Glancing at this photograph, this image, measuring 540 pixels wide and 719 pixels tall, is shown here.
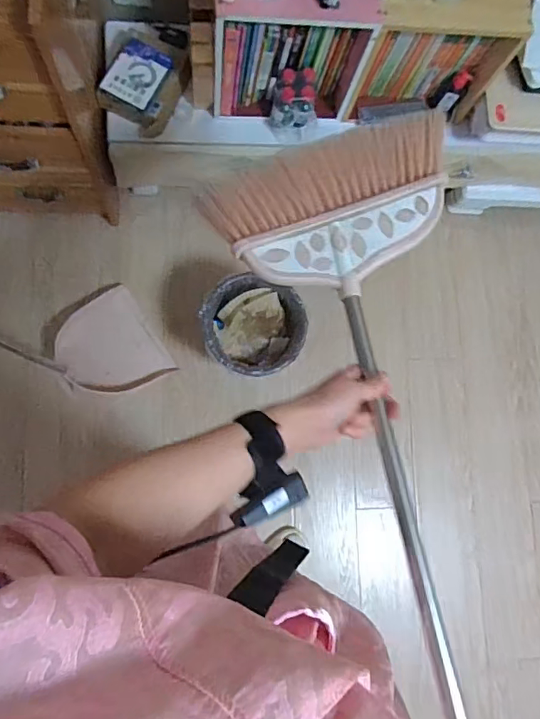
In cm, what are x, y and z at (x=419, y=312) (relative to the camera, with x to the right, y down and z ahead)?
(42.0, -13.1, 141.6)

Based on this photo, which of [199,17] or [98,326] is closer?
[199,17]

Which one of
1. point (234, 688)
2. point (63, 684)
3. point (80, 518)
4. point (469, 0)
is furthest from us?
point (469, 0)

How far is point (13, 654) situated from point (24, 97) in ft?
3.359

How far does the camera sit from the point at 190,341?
135.9cm

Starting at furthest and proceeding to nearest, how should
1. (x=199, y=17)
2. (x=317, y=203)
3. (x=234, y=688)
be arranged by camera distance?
(x=199, y=17)
(x=317, y=203)
(x=234, y=688)

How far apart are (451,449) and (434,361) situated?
246 mm

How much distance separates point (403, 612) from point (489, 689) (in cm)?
29.6

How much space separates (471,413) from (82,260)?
3.705 feet

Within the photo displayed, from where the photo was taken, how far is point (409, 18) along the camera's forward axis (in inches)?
36.18

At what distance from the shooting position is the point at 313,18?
0.920 metres

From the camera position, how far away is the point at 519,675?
1288 millimetres

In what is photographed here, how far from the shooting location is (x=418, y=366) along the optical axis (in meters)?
1.405

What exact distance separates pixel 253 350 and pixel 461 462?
657 mm

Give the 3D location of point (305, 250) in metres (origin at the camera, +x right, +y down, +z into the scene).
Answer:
(0.040, -0.122, 0.564)

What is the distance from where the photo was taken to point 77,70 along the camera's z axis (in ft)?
3.154

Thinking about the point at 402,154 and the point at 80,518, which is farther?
the point at 402,154

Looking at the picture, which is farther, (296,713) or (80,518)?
(80,518)

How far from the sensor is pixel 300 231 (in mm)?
568

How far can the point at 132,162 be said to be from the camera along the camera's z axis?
52.37 inches

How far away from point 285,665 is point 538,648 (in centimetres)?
141.2

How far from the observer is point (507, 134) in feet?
3.864

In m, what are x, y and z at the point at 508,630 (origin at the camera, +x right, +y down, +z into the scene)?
(0.621, 0.707, 1.318)
